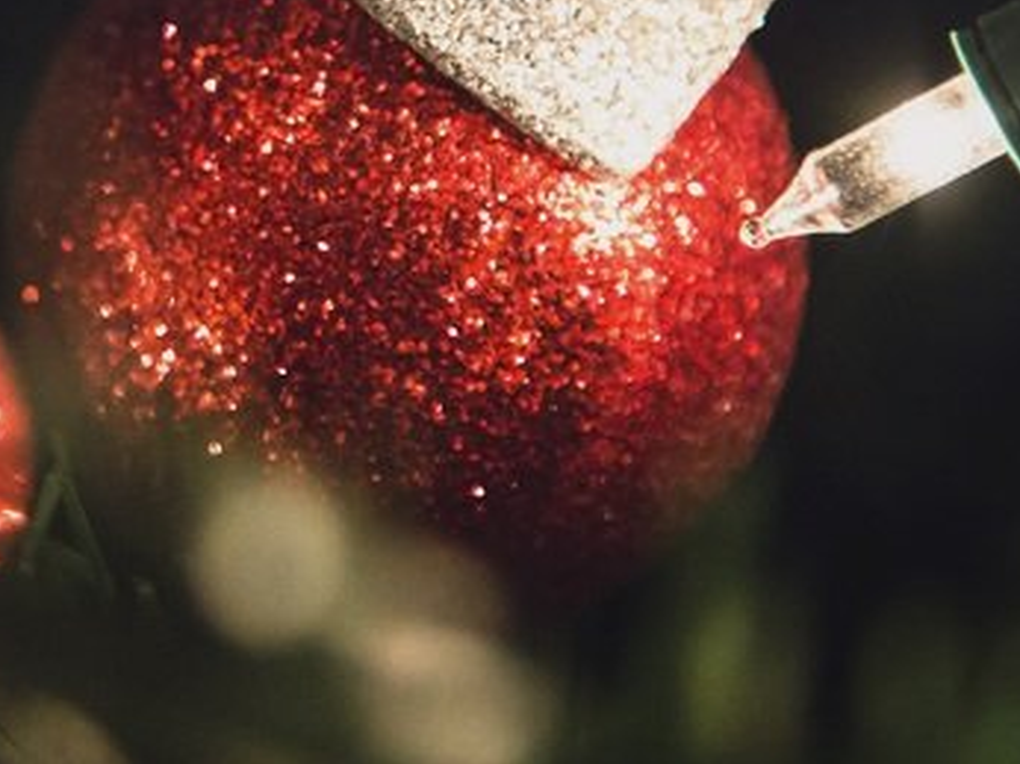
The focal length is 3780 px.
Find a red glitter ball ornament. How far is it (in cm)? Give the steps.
Pixel: (399, 261)
Edge pixels: (39, 101), (765, 426)
Span in the image = √((765 - 39)² + (426 - 101)²) = 795 px
Physical span ≈ 3.8 cm
Distance from the camera = focal length × physical span / span in the image = 3780 × 3.8 / 795 = 18.1 cm
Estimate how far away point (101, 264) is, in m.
0.185
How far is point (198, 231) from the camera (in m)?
0.182
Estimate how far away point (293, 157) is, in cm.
18.2
